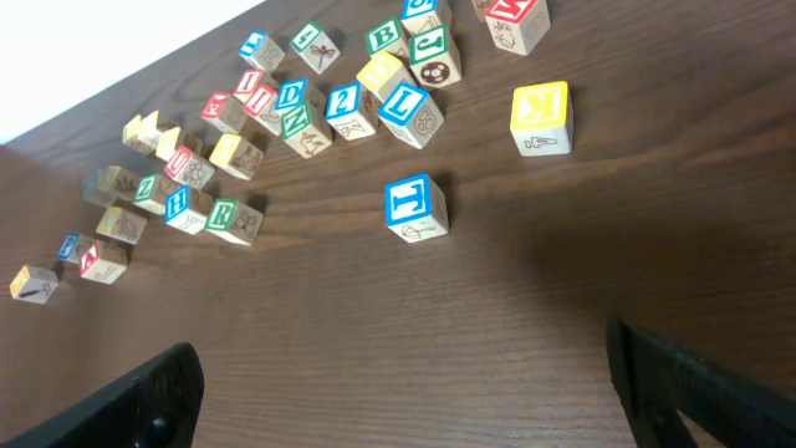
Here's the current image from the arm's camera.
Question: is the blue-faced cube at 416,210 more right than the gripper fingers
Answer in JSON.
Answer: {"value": true}

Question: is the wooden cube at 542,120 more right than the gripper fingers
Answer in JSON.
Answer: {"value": true}

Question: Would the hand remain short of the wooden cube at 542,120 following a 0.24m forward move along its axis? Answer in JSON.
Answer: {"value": false}

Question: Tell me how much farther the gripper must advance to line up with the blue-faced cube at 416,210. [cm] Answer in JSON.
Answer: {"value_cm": 15}

